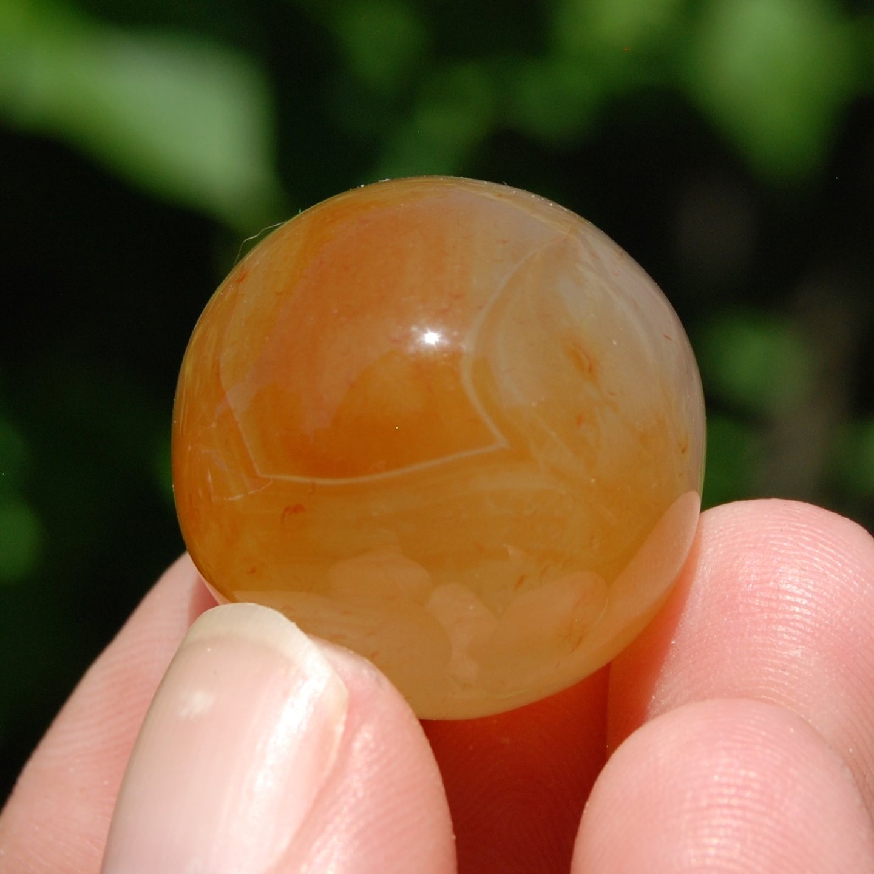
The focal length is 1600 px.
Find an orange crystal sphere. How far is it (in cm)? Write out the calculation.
Pixel: (444, 440)
Edge pixels: (221, 287), (667, 593)
Apparent size = sqrt((667 - 221)^2 + (593 - 287)^2) = 541 px
Actual size: about 2.9 cm
Depth = focal length * actual size / apparent size = 1600 * 2.9 / 541 = 8.6 cm
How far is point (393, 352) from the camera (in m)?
0.083
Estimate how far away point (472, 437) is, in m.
0.083
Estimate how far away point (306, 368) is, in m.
0.084
